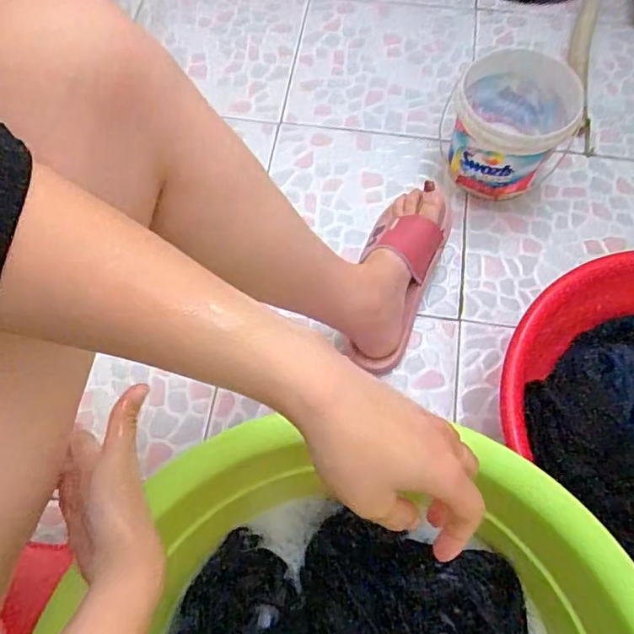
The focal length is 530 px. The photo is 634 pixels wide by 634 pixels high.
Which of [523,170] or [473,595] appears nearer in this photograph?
[473,595]

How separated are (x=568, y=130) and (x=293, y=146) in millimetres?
383

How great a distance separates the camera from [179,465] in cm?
44.2

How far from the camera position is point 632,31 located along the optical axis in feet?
2.831

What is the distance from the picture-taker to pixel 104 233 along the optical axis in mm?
249

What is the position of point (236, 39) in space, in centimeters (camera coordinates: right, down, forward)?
(-14.0, -48.2, 92.5)

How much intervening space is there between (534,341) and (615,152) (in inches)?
16.08

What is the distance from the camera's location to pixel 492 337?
683mm

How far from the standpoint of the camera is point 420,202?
0.656m

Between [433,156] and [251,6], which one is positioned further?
[251,6]

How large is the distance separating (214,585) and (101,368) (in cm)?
28.8

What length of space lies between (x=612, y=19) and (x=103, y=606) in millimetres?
1050

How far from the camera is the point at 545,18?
2.869 ft

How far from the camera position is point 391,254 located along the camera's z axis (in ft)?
2.051

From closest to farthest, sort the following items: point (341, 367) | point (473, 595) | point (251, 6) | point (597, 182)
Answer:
point (341, 367)
point (473, 595)
point (597, 182)
point (251, 6)

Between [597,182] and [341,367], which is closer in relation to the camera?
[341,367]

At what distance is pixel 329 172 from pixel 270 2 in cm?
39.9

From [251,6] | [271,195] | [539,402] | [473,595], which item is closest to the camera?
[271,195]

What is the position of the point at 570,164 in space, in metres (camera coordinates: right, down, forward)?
(0.366, -0.220, 0.770)

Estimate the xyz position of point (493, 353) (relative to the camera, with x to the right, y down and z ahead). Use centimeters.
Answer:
(22.3, 4.6, 67.4)

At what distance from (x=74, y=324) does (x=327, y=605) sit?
16.07 inches

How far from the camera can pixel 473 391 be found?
26.08 inches

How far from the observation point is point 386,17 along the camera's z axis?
911mm
